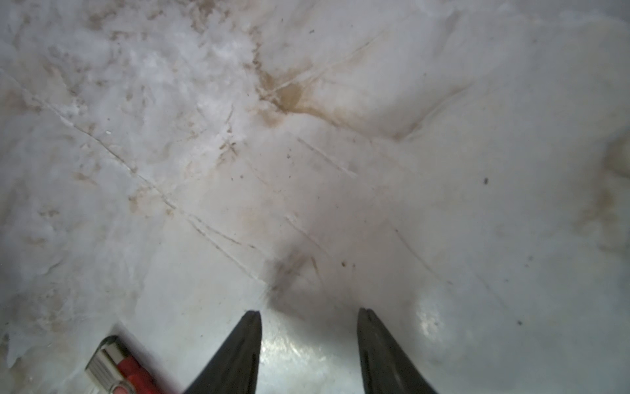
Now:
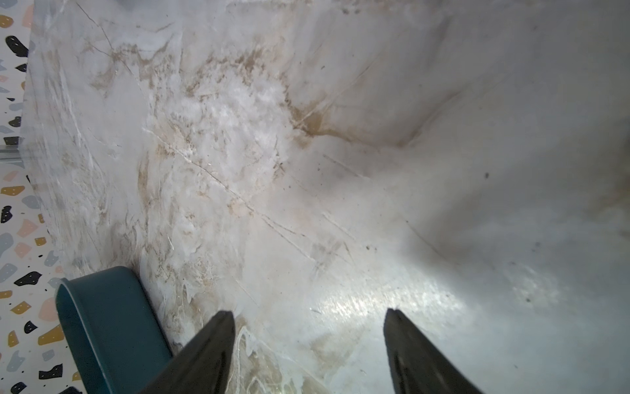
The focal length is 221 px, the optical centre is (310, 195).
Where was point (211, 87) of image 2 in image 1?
[136, 23]
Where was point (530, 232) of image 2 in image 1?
[524, 245]
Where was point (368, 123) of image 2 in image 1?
[362, 107]
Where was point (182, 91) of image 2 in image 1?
[81, 19]
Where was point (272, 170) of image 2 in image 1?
[217, 151]
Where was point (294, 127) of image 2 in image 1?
[261, 98]
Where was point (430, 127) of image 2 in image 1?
[432, 122]
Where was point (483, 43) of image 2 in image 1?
[489, 45]
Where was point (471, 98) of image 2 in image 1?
[475, 96]
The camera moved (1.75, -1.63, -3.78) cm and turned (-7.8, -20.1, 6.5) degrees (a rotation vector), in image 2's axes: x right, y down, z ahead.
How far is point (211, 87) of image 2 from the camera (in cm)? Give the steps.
Match in image 1: (136, 23)
Lens distortion: small, but non-square pixels can throw off triangulation
Depth by eye ≈ 16.9 cm
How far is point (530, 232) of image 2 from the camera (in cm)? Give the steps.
Match in image 1: (524, 245)
Lens distortion: small
With the camera's turn undone = (524, 245) rotated by (7.8, 20.1, -6.5) degrees = (764, 190)
Disparity in x = 764 - 530 = 234 px
Pixels from centre = 764 - 310 = 454 px
Depth = (focal length · move right - pixels from centre · move ahead) / disparity = (221 · 1.75 - 454 · (-3.78)) / 234 = (386.75 - (-1716.12)) / 234 = 2102.87 / 234 = 9.0 cm
